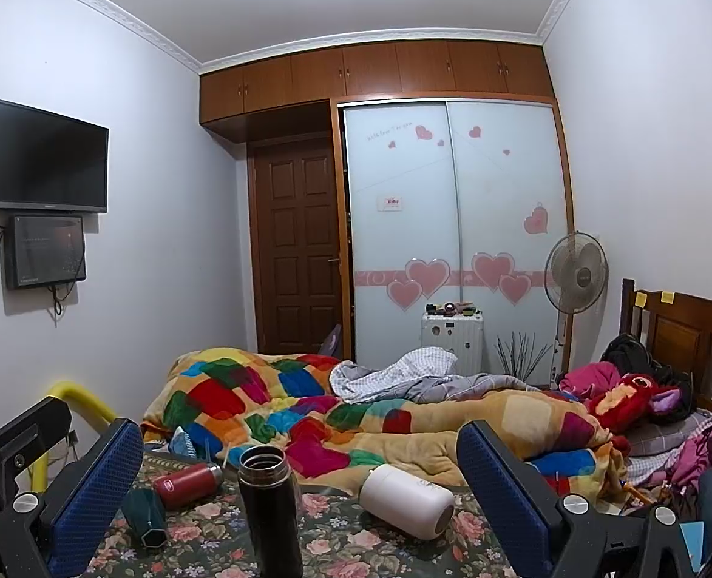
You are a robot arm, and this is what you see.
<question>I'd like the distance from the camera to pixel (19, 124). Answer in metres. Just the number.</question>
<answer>0.902</answer>
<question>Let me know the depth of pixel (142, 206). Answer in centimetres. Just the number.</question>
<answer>186.8</answer>
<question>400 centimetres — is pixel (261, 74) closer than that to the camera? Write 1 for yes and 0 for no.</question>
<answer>1</answer>
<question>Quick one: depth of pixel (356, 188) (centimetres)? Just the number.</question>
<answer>242.9</answer>
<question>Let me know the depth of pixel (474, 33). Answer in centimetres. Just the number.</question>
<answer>212.8</answer>
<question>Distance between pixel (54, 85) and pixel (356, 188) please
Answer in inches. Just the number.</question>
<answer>74.7</answer>
